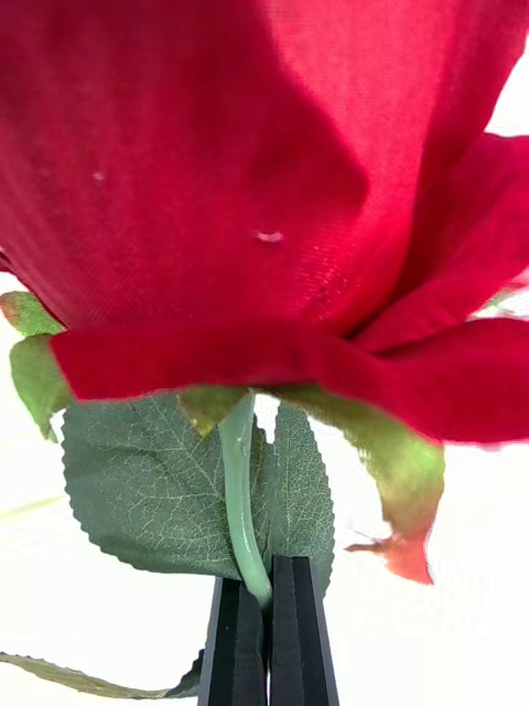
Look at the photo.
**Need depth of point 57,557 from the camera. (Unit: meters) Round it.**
Close to 0.28 meters.

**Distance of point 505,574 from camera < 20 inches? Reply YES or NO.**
YES

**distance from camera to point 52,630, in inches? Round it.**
It's roughly 11 inches from the lens.

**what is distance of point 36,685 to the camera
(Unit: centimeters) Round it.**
Looks like 28 centimeters.

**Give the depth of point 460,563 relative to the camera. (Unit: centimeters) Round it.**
32 centimeters from the camera.

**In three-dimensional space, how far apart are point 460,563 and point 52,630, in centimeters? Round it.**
Around 29 centimeters, point to point.

